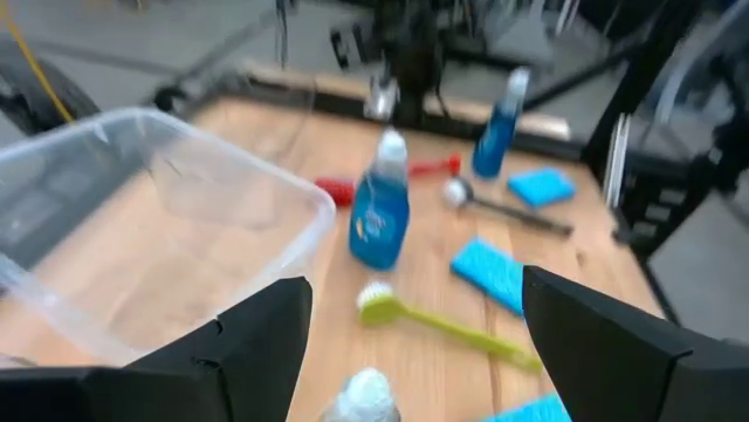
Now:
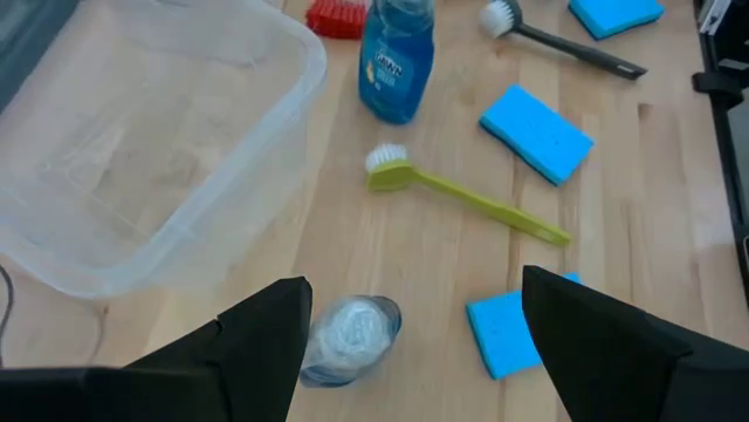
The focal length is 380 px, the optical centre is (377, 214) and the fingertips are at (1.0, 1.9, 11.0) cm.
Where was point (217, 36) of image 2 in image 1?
[242, 199]
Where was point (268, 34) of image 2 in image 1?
[282, 195]
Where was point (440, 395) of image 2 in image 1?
out of view
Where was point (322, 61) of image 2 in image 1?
[330, 208]
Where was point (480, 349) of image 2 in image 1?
out of view
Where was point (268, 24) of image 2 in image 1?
[284, 185]
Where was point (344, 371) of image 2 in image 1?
out of view
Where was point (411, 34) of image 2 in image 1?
[392, 197]
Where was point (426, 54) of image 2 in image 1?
[404, 213]
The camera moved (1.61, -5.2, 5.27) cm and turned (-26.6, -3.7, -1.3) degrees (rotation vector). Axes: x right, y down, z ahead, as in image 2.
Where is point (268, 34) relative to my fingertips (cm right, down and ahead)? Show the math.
Match in image 1: (282, 195)
Lens distortion: small
Corrected for the turn = (282, 195) rotated by (26.6, 3.7, 1.3) degrees = (299, -1)
Disparity in y = -1 − 34 = -35 px
Pixels from centre = -1 − 214 = -215 px
Depth = (focal length × move down − pixels from centre × move ahead) ÷ disparity = (380 × (-5.2) − (-215) × 5.27) ÷ (-35) = (-1976 − (-1133.05)) ÷ (-35) = -842.95 ÷ (-35) = 24.1 cm
Right of the camera = (x − centre x) × depth ÷ focal length = (268 − 377) × 24.1 ÷ 380 = -6.9 cm
Down from the camera = (y − centre y) × depth ÷ focal length = (34 − 214) × 24.1 ÷ 380 = -11.4 cm
From the fingertips = (right, down, depth) − fingertips = (-6.9, -11.4, 24.1) − (1.0, 1.9, 11.0) = (-7.9, -13.3, 13.1) cm
Between the fingers? no
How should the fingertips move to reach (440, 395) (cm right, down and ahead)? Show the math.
Match in image 1: out of view, so can't triangulate
Depth ≈ 29.6 cm
Right of the camera = (x − centre x) × depth ÷ focal length = (440 − 377) × 29.6 ÷ 380 = 4.9 cm
Down from the camera = (y − centre y) × depth ÷ focal length = (395 − 214) × 29.6 ÷ 380 = 14.1 cm
From the fingertips = (right, down, depth) − fingertips = (4.9, 14.1, 29.6) − (1.0, 1.9, 11.0) = (3.9, 12.2, 18.6) cm
Between the fingers? no
